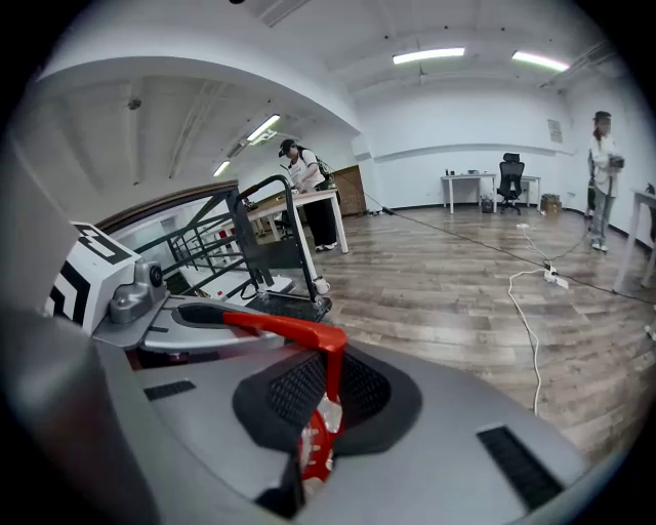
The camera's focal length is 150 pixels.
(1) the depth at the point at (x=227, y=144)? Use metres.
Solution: 3.61
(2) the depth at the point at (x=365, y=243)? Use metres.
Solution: 2.06
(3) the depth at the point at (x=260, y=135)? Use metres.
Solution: 3.22
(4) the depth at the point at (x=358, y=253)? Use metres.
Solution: 1.78
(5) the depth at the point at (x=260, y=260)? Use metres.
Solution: 0.83
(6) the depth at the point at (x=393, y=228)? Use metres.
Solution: 2.47
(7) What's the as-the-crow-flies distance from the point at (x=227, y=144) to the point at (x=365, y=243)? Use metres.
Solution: 5.33
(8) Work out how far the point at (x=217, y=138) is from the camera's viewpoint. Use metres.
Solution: 3.13
